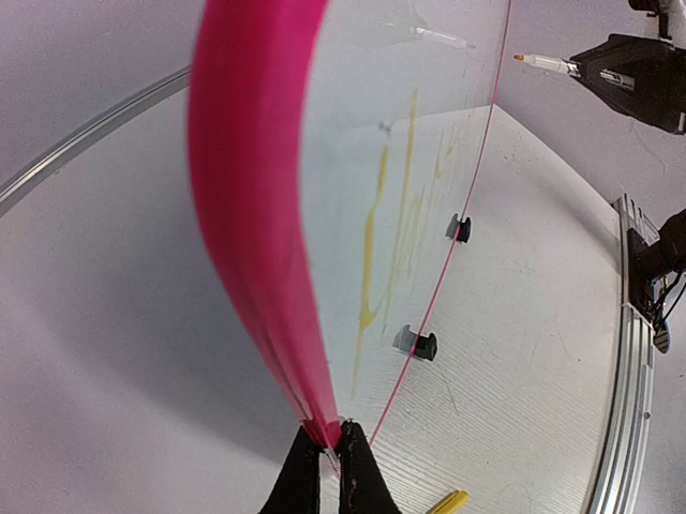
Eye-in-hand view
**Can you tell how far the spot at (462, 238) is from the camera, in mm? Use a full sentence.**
From where the picture was taken, the spot at (462, 238) is about 409mm away.

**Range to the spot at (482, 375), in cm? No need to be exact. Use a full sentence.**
The estimated depth of the spot at (482, 375) from the camera is 33cm.

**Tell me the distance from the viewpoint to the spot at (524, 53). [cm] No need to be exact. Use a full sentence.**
The spot at (524, 53) is at a depth of 56cm.

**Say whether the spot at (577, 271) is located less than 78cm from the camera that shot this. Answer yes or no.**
yes

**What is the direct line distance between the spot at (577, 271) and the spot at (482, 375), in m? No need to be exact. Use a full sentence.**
In the real scene, the spot at (577, 271) and the spot at (482, 375) are separated by 0.27m, point to point.

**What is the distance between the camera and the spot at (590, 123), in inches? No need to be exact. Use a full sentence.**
Measured from the camera, the spot at (590, 123) is 23in away.

